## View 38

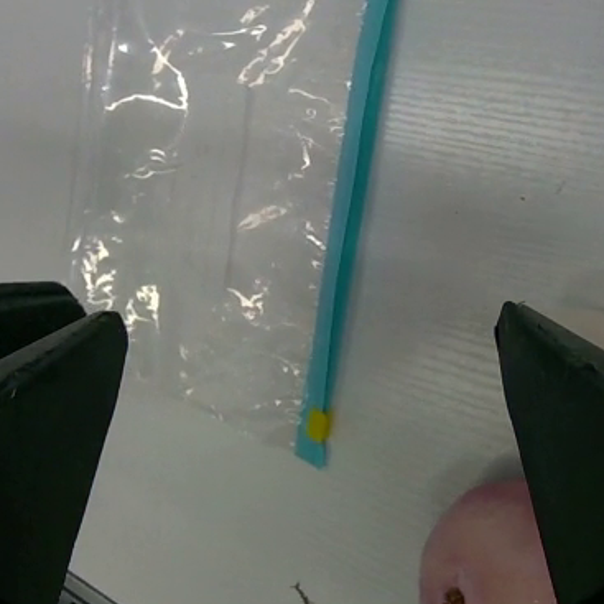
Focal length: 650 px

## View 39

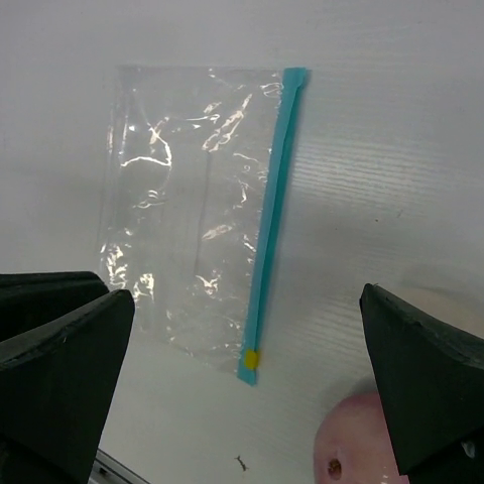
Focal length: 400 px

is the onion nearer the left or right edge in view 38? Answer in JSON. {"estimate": "right"}
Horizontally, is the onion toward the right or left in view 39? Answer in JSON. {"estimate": "right"}
